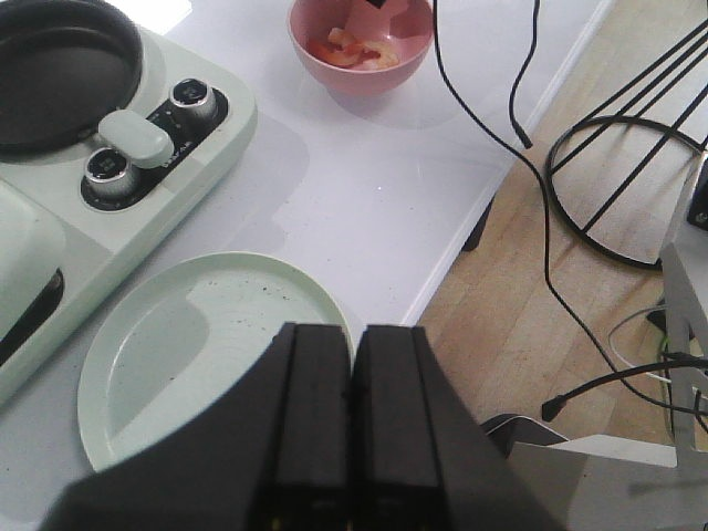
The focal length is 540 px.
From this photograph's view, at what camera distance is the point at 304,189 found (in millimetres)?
471

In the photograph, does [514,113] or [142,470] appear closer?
[142,470]

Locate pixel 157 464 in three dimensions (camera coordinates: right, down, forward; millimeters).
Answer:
(-24, 27, 67)

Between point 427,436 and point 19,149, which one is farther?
point 19,149

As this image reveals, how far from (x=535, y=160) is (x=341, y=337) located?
1484 millimetres

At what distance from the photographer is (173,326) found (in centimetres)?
40.1

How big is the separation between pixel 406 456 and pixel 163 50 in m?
0.468

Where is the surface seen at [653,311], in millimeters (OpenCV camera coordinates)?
(689, 163, 1264)

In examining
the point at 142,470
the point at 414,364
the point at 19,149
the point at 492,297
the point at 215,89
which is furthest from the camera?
the point at 492,297

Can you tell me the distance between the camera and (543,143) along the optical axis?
1.517 metres

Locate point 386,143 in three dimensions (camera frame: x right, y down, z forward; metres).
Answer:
(0.029, -0.090, 0.499)

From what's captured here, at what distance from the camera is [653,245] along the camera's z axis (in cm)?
136.5

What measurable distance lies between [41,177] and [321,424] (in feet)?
1.294

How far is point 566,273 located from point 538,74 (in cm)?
88.1

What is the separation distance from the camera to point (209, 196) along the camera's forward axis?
464 millimetres

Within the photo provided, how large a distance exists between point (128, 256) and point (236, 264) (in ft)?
0.252

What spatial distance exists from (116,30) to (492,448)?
492mm

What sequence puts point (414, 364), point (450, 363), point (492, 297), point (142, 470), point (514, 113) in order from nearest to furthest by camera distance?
point (142, 470) < point (414, 364) < point (514, 113) < point (450, 363) < point (492, 297)

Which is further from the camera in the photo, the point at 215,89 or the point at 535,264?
the point at 535,264

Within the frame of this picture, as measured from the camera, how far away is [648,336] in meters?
1.246

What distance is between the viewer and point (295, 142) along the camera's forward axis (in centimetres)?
49.7

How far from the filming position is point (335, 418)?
0.082 meters

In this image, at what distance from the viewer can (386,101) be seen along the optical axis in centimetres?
52.5
